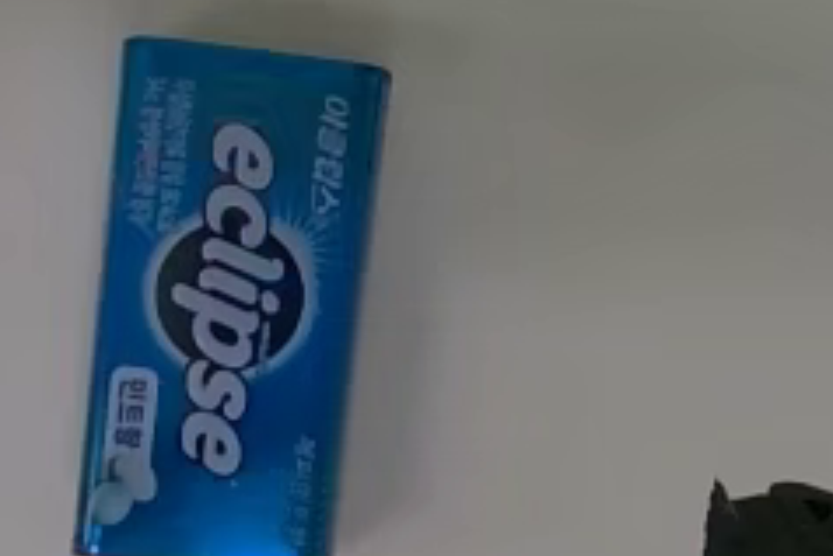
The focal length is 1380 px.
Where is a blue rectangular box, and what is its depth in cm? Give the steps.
Pixel: (243, 145)
Endpoints: (102, 296), (356, 322)
Size in the image = √((356 − 102)² + (322 − 296)²) = 255 px
True size ≈ 3.5 cm
Depth = focal length × true size ÷ size in the image = 1380 × 3.5 ÷ 255 = 18.9 cm
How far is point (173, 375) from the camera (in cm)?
19.0
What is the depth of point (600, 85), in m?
0.215
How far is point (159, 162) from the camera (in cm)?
18.9
